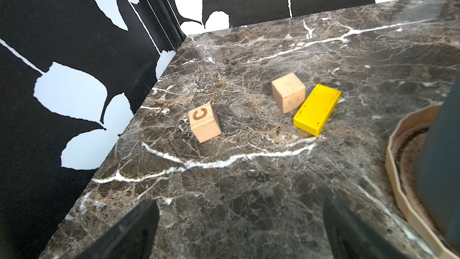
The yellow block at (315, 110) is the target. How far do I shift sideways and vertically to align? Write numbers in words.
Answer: Right by eight centimetres and up by zero centimetres.
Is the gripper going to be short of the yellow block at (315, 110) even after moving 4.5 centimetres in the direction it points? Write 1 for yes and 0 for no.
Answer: 1
